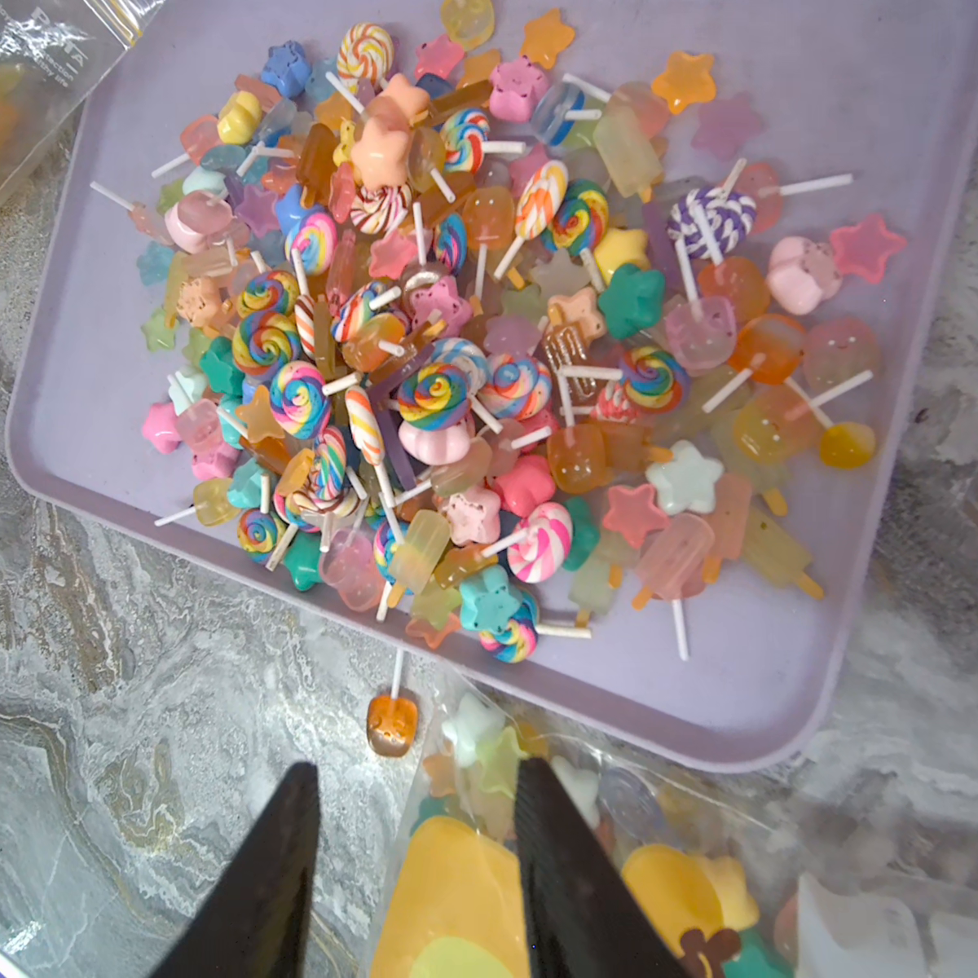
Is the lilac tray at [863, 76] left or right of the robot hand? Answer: For alignment with the lilac tray at [863, 76], the direction of travel is right.
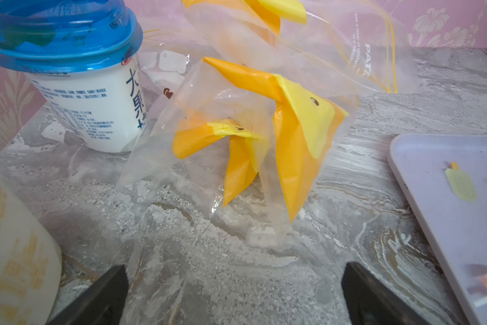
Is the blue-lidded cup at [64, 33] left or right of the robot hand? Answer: For alignment with the blue-lidded cup at [64, 33], the direction of travel is left.
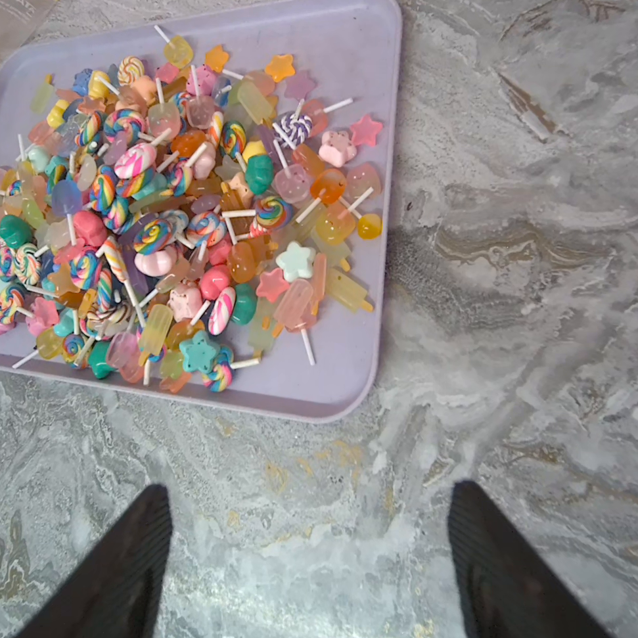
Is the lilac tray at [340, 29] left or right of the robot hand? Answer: For alignment with the lilac tray at [340, 29], the direction of travel is right.
